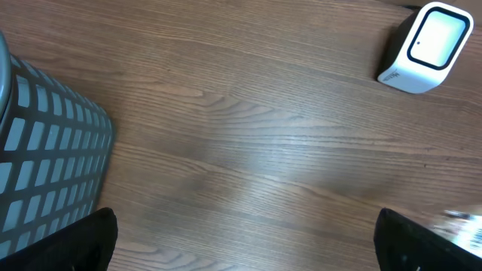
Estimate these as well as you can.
Please report the distance between the fingertips and the grey gridded bin at (56, 126). In mm, please. Number only.
239

